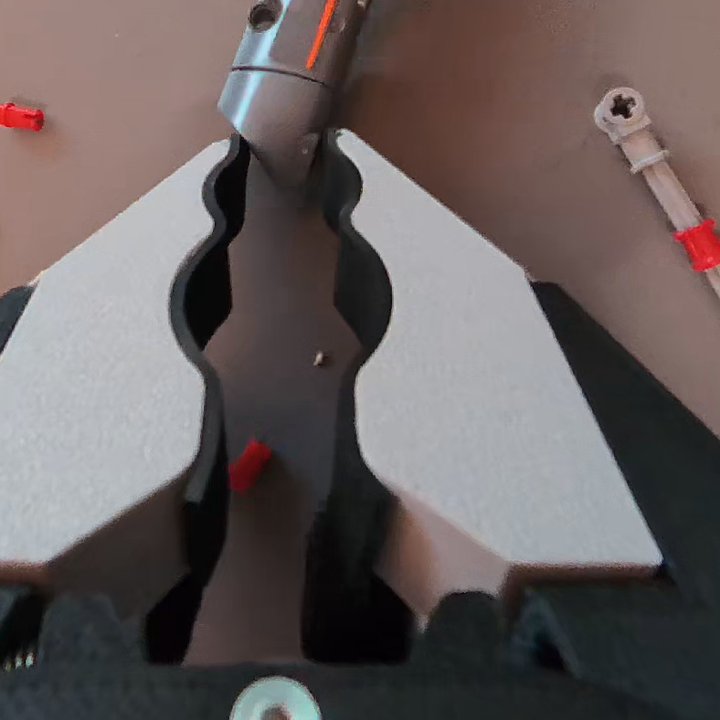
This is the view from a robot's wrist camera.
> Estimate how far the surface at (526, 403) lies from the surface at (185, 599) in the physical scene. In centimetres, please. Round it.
That's roughly 10 cm.
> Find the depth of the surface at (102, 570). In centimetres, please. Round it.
That's 7 cm.
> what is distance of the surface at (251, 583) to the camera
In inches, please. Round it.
About 6 in.
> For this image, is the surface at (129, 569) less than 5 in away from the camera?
Yes.
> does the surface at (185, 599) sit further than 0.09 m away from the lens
Yes.
